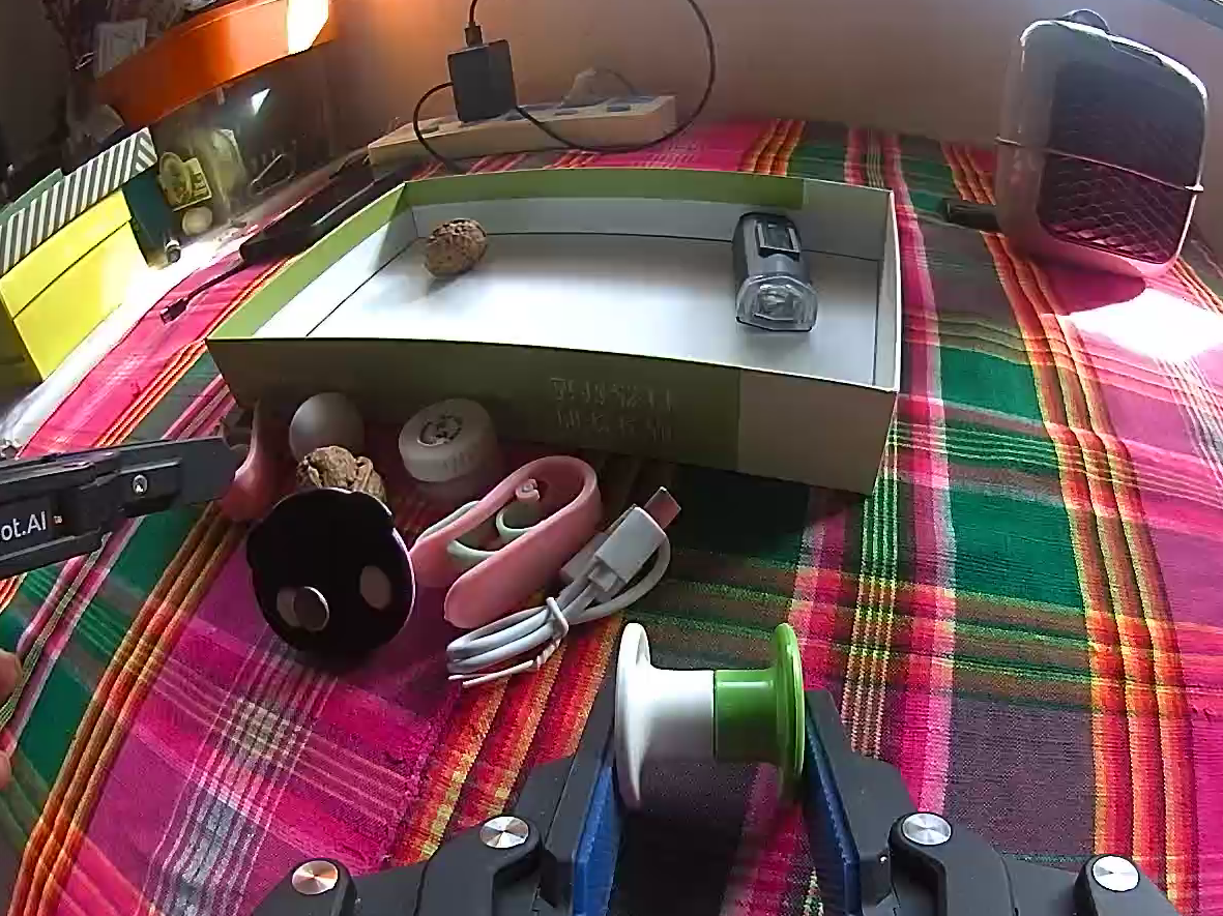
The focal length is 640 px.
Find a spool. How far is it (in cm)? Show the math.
Pixel: (667, 713)
Edge pixels: (615, 716), (802, 712)
Apparent size = sqrt((802 - 615)^2 + (716 - 712)^2) = 187 px
True size: about 2.9 cm
Distance from the camera = focal length * true size / apparent size = 640 * 2.9 / 187 = 9.9 cm
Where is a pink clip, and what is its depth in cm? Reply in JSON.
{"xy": [500, 582], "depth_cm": 13.5}
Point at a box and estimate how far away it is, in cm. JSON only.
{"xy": [592, 325], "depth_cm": 21.9}
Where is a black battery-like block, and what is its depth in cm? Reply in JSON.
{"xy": [483, 72], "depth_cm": 36.7}
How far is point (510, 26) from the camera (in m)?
0.412
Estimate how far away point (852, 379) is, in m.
0.197
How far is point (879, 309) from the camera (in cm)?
21.8
